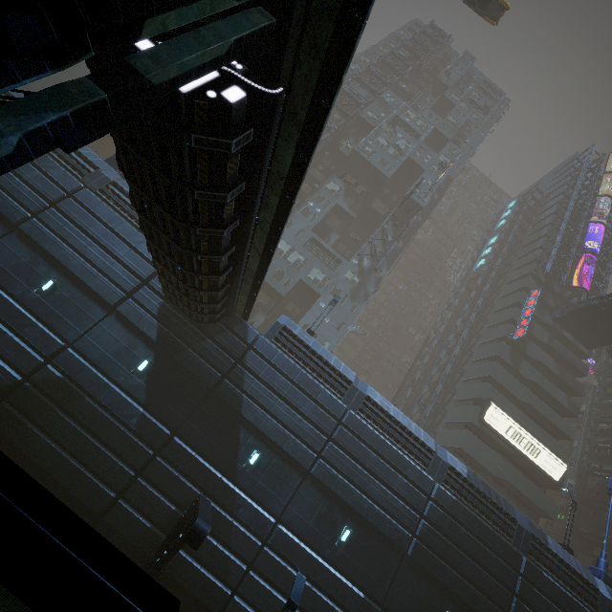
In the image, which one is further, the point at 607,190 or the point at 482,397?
the point at 607,190

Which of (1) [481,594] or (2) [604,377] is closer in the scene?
(1) [481,594]

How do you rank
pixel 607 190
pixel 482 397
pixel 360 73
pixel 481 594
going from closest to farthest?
1. pixel 481 594
2. pixel 482 397
3. pixel 360 73
4. pixel 607 190

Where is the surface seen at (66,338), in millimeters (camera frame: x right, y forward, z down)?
(-10629, 13578, 1421)

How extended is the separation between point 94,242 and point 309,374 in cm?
1281

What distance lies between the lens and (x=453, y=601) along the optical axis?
47.5ft

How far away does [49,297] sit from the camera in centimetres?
1391

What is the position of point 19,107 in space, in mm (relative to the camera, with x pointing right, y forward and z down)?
(-2810, 3002, -1947)

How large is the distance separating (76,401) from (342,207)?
113 ft

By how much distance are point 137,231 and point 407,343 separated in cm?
5806

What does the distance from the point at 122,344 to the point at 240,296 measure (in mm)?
5823

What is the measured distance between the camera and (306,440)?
14.8 meters

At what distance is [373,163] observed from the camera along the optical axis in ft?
129

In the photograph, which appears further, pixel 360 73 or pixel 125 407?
pixel 360 73

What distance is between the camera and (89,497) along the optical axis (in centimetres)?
1182

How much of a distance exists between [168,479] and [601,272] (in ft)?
186

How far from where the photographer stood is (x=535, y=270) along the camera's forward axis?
41.8 metres

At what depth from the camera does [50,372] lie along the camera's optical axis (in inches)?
504

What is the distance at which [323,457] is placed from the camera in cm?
1482

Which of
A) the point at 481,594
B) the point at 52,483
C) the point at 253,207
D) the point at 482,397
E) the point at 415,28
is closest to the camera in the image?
the point at 253,207

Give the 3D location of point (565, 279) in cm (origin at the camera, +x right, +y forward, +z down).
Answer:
(3346, 3944, -339)

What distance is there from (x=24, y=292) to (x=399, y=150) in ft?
141

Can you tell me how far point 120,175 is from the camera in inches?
774
